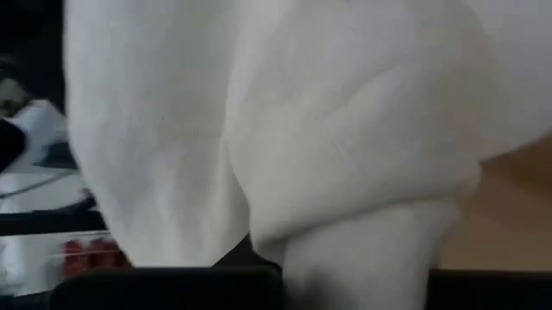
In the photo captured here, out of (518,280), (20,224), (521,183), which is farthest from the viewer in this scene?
(20,224)

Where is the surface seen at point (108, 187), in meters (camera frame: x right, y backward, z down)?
(-0.103, -0.167, 0.018)

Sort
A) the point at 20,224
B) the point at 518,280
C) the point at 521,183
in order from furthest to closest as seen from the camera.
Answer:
the point at 20,224
the point at 521,183
the point at 518,280

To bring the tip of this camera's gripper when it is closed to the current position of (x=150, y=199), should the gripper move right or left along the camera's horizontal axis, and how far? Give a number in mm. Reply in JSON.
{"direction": "left", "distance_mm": 84}

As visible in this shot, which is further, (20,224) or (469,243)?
(20,224)

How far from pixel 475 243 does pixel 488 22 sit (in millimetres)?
110

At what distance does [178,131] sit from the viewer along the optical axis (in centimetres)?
15.8

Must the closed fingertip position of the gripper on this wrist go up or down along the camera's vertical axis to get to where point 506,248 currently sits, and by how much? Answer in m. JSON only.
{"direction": "down", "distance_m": 0.027}

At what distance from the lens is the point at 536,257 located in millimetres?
128

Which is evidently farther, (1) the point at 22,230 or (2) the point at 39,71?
(1) the point at 22,230

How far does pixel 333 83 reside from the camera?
0.10 meters

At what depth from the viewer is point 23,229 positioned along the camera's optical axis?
0.52 metres

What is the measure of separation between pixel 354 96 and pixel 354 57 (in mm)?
15

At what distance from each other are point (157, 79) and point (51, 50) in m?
0.07

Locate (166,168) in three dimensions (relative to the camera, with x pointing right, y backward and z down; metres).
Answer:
(-0.064, -0.160, 0.007)

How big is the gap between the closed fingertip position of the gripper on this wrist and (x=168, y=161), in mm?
91

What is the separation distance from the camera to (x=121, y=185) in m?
0.17

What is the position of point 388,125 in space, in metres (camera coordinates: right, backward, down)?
(0.033, -0.085, -0.010)

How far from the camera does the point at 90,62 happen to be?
16.2 cm

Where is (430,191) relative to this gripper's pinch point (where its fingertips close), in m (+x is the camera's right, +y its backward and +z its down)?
(0.031, 0.033, -0.009)

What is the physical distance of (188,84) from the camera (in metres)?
0.16

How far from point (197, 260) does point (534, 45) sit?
6.60 inches

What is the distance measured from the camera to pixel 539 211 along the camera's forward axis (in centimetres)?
12.9

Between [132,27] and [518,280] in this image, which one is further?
[132,27]

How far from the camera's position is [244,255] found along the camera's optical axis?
0.06 metres

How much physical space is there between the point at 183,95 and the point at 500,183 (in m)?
0.17

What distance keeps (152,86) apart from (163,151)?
0.122ft
